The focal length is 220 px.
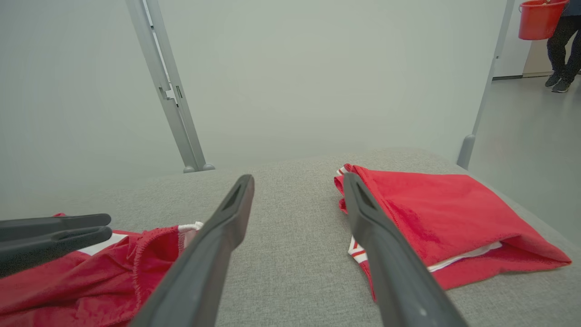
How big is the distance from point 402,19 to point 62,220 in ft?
2.587

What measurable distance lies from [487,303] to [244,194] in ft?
0.805

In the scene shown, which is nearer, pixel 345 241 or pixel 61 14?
pixel 345 241

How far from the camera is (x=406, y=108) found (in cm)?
72.1

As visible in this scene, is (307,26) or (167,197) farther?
(307,26)

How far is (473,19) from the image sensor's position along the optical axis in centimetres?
61.1

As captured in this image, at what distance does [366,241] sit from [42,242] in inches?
9.46

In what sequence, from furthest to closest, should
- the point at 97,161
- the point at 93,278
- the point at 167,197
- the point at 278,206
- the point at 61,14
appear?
1. the point at 97,161
2. the point at 61,14
3. the point at 167,197
4. the point at 278,206
5. the point at 93,278

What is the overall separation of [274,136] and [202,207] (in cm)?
43.4

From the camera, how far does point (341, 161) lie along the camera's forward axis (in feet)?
1.462

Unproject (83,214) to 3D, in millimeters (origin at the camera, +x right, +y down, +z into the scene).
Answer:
(-334, 84, 349)

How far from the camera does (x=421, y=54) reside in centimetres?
64.8

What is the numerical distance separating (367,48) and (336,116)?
0.210 metres

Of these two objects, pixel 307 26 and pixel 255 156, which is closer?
pixel 307 26

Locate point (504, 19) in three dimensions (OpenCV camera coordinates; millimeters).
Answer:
(613, -411, 610)

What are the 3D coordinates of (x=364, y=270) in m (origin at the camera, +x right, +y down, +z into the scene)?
(0.073, 0.108, 0.221)

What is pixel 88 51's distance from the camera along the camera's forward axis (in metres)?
0.588

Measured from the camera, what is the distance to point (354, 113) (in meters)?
0.717

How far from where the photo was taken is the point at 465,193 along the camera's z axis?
0.295 m

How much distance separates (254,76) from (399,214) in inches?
21.60

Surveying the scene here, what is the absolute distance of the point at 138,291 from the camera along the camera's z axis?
19.3cm

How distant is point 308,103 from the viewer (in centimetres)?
69.4

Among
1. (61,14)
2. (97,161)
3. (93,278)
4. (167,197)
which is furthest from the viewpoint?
(97,161)
